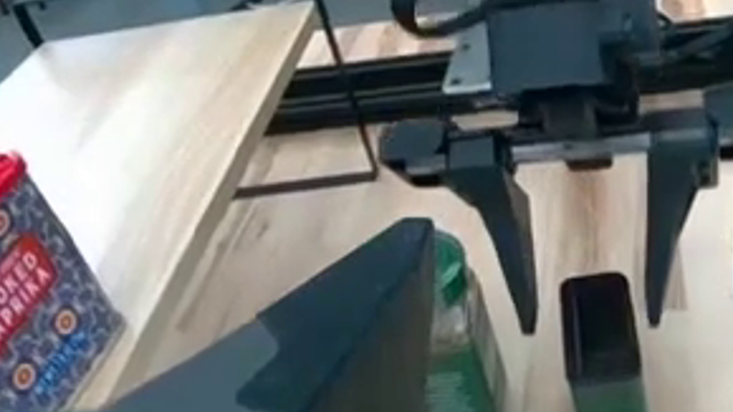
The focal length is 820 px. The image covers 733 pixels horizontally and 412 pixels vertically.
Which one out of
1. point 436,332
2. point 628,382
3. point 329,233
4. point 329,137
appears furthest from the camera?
point 329,137

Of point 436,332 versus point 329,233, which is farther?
point 329,233

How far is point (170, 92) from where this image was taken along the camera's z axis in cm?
48.8

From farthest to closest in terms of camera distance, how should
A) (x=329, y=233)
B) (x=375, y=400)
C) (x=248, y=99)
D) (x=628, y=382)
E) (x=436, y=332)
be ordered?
(x=329, y=233), (x=248, y=99), (x=436, y=332), (x=628, y=382), (x=375, y=400)

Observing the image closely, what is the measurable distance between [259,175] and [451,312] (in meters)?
0.345

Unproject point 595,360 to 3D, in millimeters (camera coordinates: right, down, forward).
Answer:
(93, 63, 331)

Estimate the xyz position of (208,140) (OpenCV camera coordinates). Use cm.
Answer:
(-7.7, -3.4, 43.3)

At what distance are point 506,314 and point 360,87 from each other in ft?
0.979

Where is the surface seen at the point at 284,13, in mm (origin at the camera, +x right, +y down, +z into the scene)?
(-51, -125, 538)

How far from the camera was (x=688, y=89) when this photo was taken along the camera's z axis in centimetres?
59.4

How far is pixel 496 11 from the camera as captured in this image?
0.327 m

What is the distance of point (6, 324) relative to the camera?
288mm

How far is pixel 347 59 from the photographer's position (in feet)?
2.553

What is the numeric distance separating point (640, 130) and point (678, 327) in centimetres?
13.8

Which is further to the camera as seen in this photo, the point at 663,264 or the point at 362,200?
the point at 362,200

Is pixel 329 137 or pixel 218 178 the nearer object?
pixel 218 178

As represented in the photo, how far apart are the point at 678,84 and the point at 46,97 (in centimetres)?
43.2

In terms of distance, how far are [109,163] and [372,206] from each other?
21.2 cm

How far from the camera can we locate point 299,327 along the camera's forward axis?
77 millimetres

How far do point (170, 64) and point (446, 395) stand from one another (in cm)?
26.6

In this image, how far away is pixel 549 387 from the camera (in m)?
0.431

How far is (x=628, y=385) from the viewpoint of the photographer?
1.069ft

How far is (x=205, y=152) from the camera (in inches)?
16.69
